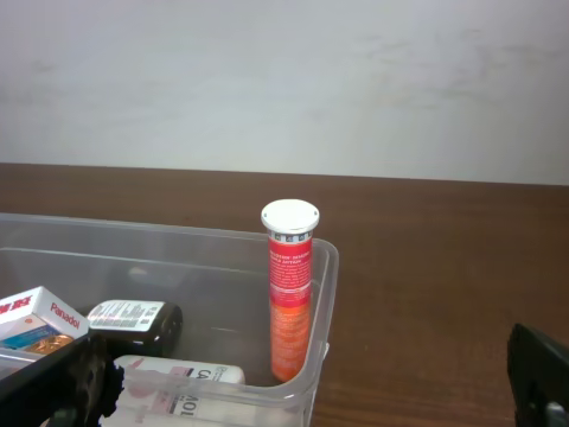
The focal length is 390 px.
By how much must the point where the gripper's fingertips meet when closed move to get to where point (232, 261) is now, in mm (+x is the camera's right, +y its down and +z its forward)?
(-42, 3, 208)

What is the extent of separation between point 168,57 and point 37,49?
9.17 inches

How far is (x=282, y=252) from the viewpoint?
0.748 feet

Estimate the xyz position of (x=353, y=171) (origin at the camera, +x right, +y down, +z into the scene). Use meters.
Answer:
(0.113, -0.068, 0.621)

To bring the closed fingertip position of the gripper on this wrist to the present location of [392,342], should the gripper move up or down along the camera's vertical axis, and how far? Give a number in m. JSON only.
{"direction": "down", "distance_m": 0.073}

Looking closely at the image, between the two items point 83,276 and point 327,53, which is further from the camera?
point 327,53

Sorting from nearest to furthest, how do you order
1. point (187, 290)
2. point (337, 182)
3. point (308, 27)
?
point (187, 290), point (308, 27), point (337, 182)

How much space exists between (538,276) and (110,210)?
537 millimetres

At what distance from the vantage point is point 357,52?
0.539 m

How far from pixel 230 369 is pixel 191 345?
70 millimetres

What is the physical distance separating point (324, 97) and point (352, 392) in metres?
0.427

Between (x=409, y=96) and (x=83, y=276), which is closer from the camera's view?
(x=83, y=276)

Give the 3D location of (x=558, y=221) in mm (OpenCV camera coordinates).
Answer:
(349, 10, 477)

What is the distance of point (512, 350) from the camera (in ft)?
0.292

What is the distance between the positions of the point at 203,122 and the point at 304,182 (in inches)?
7.64

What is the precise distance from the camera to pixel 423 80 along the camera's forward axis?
0.539m

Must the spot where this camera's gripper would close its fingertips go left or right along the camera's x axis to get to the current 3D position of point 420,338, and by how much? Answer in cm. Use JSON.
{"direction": "right", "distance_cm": 11.2}

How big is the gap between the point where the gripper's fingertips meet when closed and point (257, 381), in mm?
217

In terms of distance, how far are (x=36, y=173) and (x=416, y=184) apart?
0.656 meters

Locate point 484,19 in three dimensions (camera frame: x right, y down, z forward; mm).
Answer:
(261, -253, 491)

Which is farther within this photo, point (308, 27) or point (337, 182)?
point (337, 182)

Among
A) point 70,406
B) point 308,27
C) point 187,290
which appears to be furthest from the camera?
point 308,27

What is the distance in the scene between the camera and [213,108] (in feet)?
2.033

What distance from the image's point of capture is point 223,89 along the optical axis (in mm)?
602

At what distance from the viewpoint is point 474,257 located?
0.415 metres

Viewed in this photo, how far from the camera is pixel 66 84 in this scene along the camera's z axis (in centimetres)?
65.3

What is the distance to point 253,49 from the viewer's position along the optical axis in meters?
0.566
